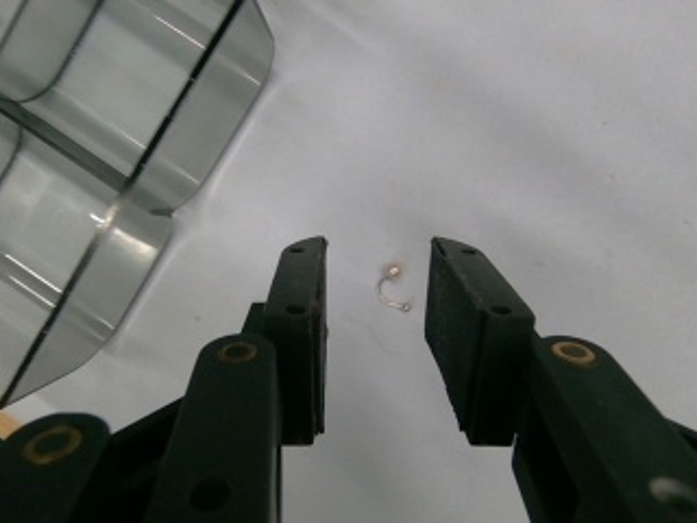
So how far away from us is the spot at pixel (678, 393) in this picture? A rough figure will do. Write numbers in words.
fifteen centimetres
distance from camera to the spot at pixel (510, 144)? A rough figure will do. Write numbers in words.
fifteen centimetres
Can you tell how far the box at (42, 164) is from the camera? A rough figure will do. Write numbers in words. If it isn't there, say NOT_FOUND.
sixteen centimetres
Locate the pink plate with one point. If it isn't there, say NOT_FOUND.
NOT_FOUND
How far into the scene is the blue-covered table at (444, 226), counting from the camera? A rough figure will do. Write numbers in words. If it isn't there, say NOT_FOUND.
NOT_FOUND
